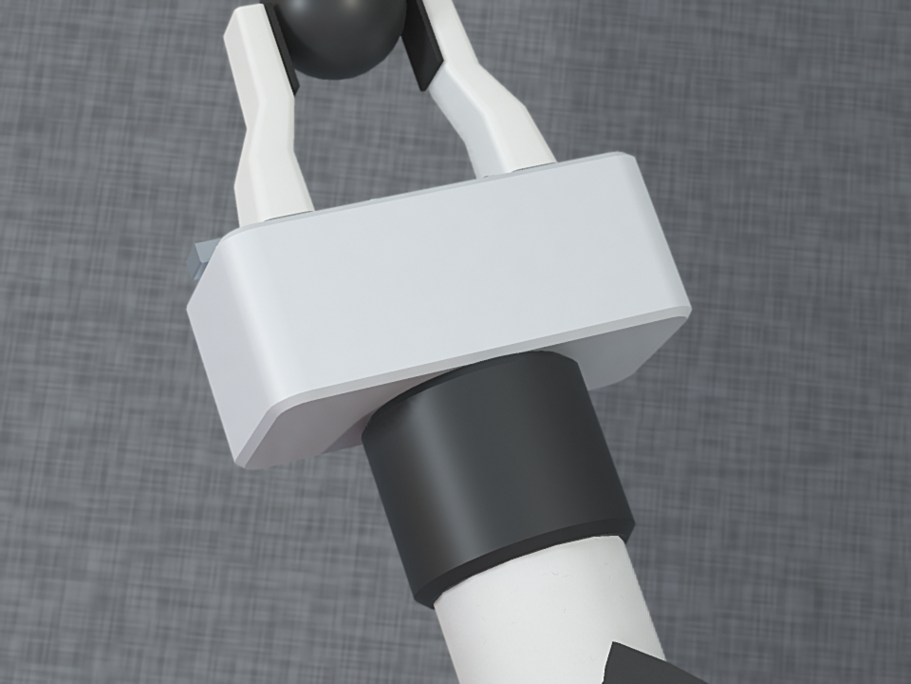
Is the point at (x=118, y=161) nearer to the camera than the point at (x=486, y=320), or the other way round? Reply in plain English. The point at (x=486, y=320) is the nearer one.
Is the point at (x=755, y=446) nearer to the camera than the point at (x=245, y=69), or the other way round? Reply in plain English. The point at (x=245, y=69) is the nearer one.
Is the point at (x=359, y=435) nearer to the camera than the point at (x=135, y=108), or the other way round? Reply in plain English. The point at (x=359, y=435) is the nearer one.
